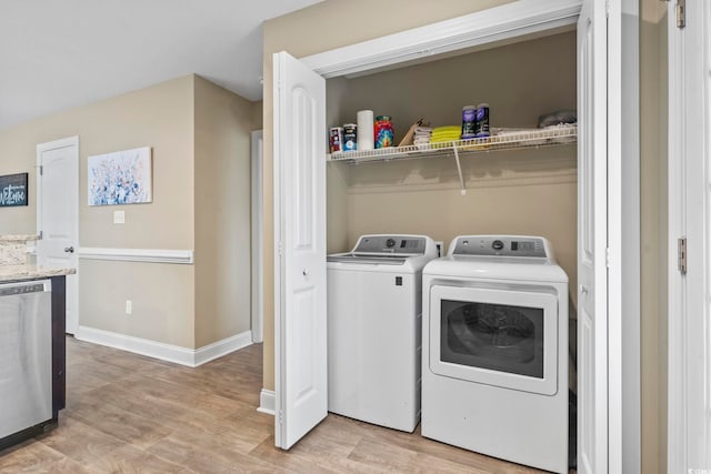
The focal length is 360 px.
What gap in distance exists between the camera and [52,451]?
1880 mm

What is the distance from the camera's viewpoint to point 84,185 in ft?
12.3

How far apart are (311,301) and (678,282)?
61.2 inches

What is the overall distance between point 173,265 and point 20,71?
207 centimetres

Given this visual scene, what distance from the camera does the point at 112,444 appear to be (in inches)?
76.3

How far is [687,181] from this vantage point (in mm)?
1075

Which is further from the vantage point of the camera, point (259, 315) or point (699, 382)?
point (259, 315)

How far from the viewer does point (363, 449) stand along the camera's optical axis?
1885 millimetres

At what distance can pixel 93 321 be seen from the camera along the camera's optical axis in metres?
3.71

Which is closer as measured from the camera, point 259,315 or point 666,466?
point 666,466

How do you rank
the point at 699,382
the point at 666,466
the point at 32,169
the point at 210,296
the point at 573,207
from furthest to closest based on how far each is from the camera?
the point at 32,169 > the point at 210,296 > the point at 573,207 > the point at 666,466 > the point at 699,382

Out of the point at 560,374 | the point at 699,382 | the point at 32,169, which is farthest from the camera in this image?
the point at 32,169

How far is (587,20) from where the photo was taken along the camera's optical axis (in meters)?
1.35

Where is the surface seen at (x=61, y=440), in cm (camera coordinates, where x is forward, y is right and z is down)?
(198, -160, 111)

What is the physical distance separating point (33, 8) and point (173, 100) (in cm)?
108

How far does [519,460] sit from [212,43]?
316 cm

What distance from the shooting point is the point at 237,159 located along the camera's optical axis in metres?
3.53

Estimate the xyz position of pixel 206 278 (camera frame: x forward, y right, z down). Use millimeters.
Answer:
(3182, -1305, 359)

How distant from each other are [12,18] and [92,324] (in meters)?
2.74

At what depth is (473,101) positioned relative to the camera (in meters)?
2.48

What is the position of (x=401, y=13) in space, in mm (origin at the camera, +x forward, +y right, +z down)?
(1915, 242, -1174)

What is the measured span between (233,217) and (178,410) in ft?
5.74

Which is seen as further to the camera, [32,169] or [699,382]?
[32,169]
